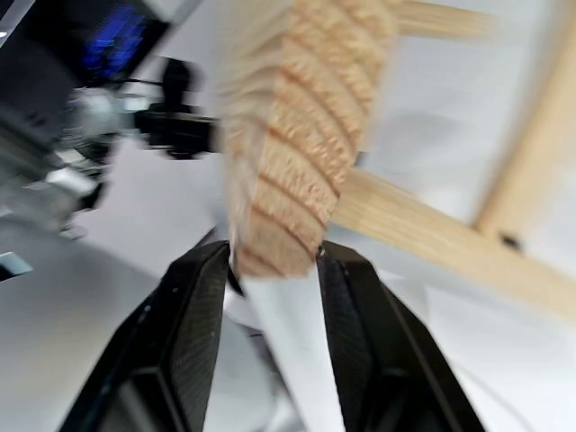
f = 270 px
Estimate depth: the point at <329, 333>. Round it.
approximately 8 cm

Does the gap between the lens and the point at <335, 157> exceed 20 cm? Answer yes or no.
no

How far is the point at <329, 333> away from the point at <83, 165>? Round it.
approximately 39 cm

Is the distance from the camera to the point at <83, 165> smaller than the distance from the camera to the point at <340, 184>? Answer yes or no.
no

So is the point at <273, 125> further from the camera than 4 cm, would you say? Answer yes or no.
yes

